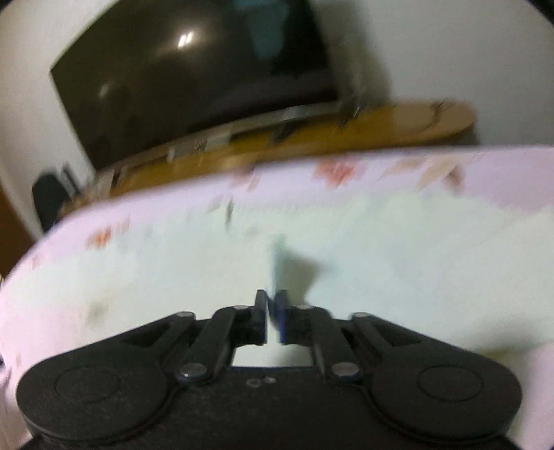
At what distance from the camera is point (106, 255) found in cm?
32.9

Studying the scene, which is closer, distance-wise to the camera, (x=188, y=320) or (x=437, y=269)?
(x=188, y=320)

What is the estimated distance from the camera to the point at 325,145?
0.622 m

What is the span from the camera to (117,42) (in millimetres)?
603

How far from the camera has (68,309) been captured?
0.823ft

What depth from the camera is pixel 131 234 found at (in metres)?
0.355

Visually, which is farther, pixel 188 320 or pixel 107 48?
pixel 107 48

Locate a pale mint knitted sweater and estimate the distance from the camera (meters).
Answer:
(381, 249), 0.200 meters

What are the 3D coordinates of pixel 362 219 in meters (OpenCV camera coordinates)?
(0.088, -0.015, 0.238)

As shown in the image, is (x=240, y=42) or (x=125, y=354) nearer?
(x=125, y=354)

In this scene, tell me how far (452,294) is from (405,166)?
0.659ft

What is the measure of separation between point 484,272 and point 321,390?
182 millimetres

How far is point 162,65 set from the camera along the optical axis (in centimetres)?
66.9

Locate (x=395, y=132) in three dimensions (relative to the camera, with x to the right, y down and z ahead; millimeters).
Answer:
(329, -273, 582)

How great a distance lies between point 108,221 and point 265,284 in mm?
395

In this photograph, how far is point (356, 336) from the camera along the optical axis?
78 mm

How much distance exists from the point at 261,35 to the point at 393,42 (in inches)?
19.14

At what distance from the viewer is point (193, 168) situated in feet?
2.602
